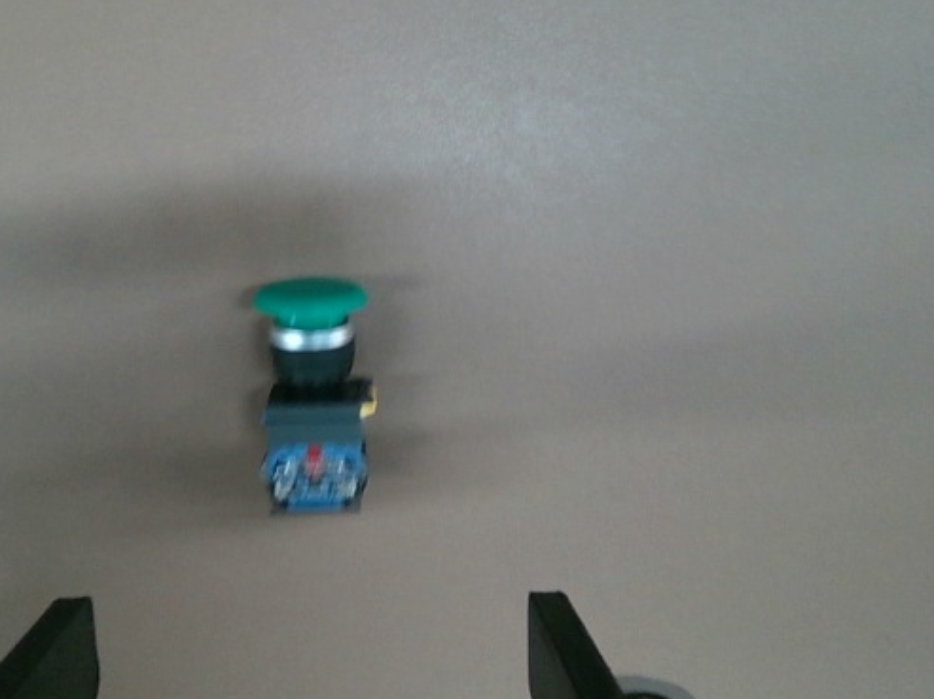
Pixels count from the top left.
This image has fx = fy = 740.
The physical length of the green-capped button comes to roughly 38 millimeters.
